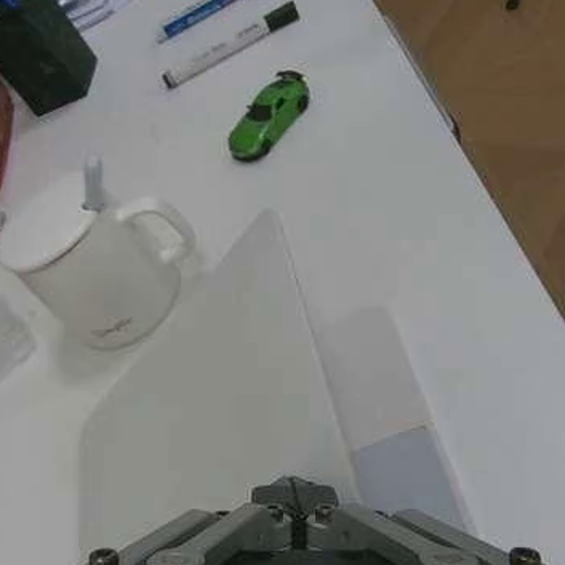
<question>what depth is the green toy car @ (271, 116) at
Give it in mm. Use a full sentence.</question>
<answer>The z-distance from the camera to the green toy car @ (271, 116) is 492 mm.</answer>
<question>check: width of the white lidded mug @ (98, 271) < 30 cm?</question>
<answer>yes</answer>
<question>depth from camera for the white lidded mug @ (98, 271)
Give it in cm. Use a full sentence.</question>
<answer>The z-distance from the camera to the white lidded mug @ (98, 271) is 39.9 cm.</answer>
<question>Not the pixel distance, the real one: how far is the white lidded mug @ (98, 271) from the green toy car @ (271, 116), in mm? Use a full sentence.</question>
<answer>The distance separating the white lidded mug @ (98, 271) and the green toy car @ (271, 116) is roughly 197 mm.</answer>
